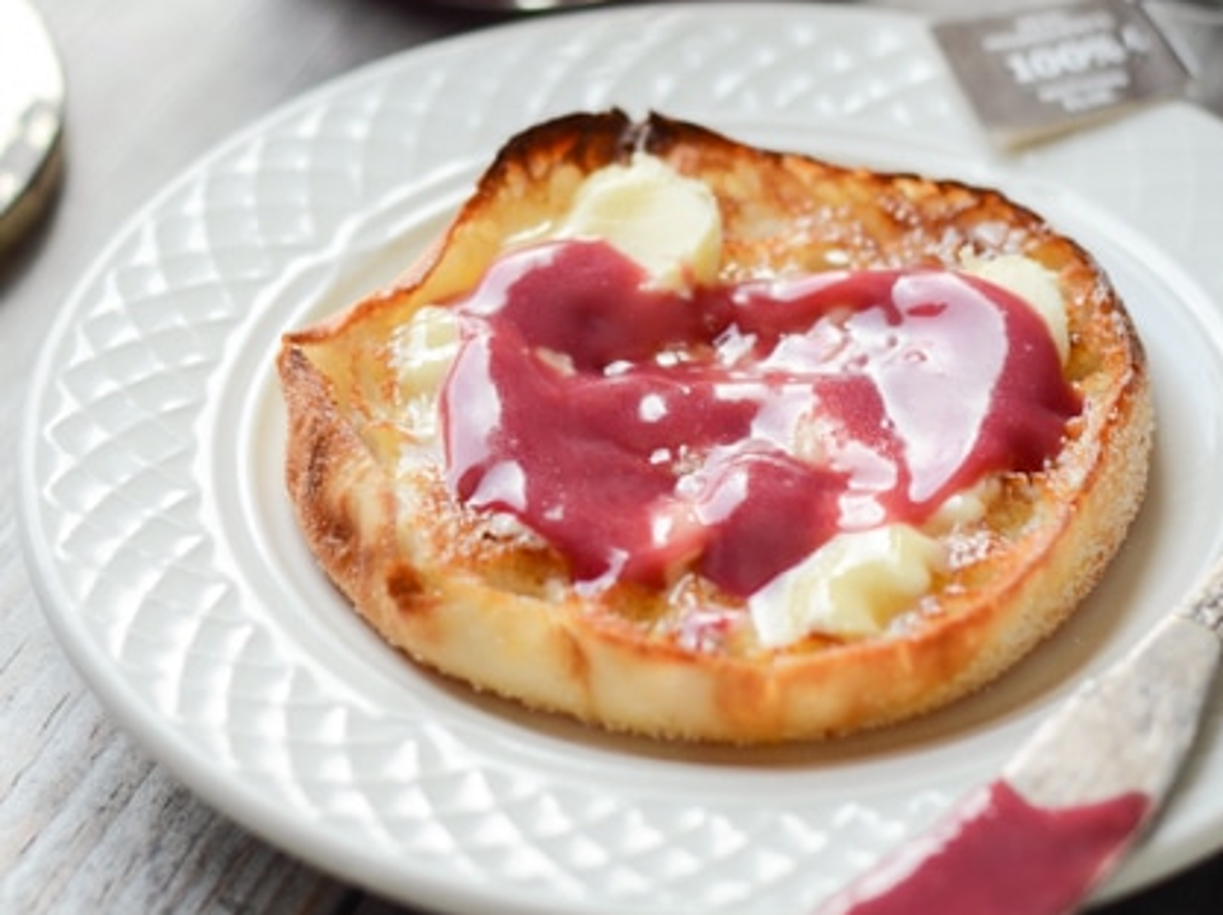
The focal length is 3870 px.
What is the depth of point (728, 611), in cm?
38.9
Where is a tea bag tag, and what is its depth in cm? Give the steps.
Location: (1060, 65)
Endpoints: (954, 71), (1183, 60)
Size in the image = √((1183 - 954)² + (71 - 60)²) = 229 px
Actual size ≈ 2.8 cm
Distance = focal length · actual size / size in the image = 3870 · 2.8 / 229 = 47.3 cm
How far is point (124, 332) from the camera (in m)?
0.435
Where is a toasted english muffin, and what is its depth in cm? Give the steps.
Location: (720, 435)
Endpoints: (291, 441), (1148, 435)
Size in the image = √((1148 - 291)² + (441 - 435)²) = 857 px
Actual size ≈ 9.0 cm
Distance = focal length · actual size / size in the image = 3870 · 9.0 / 857 = 40.6 cm
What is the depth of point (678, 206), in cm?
43.6
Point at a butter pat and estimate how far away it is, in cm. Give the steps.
Location: (846, 585)
Endpoints: (755, 626), (937, 546)
Size in the image = √((937 - 755)² + (626 - 546)²) = 199 px
Actual size ≈ 2.0 cm
Distance = focal length · actual size / size in the image = 3870 · 2.0 / 199 = 38.9 cm
